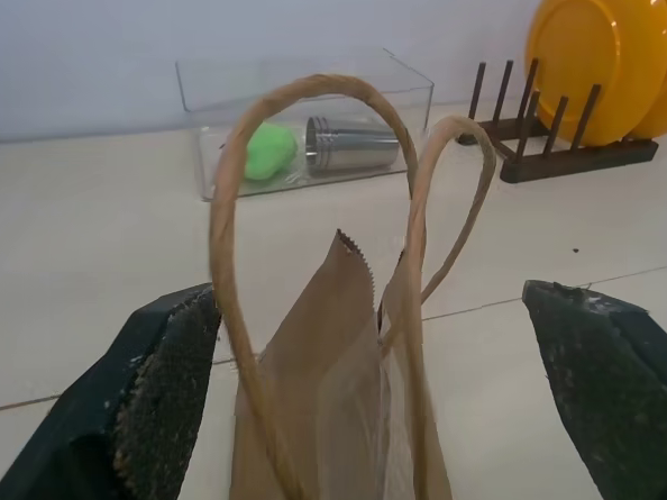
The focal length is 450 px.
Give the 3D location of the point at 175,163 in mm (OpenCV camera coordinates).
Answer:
(-173, -95, 490)

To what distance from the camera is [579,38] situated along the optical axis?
1.453ft

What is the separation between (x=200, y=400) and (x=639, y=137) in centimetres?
57.6

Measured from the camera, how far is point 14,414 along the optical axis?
0.827ft

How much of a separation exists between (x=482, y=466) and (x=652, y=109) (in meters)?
0.438

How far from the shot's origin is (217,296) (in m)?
0.100

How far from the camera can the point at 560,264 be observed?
0.365 m

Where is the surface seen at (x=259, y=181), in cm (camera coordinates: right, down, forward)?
(-7.4, -6.9, 45.0)

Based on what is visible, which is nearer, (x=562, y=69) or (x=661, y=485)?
(x=661, y=485)

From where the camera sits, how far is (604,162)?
48.5 cm

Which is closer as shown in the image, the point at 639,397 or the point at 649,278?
the point at 639,397

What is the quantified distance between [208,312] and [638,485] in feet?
0.266

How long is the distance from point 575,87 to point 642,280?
0.754 ft

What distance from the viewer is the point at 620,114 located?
435 mm

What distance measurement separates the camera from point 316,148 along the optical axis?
452 mm

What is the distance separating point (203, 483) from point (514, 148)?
467mm

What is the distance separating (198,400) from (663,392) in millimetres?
77

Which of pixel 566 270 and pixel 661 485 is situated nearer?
pixel 661 485

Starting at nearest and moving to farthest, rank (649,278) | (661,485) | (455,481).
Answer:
1. (661,485)
2. (455,481)
3. (649,278)

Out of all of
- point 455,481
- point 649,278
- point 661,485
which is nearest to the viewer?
point 661,485

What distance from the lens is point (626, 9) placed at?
15.50 inches

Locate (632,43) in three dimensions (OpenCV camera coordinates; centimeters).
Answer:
(27.1, -18.8, 39.7)

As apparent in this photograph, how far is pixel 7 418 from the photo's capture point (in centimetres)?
25.0
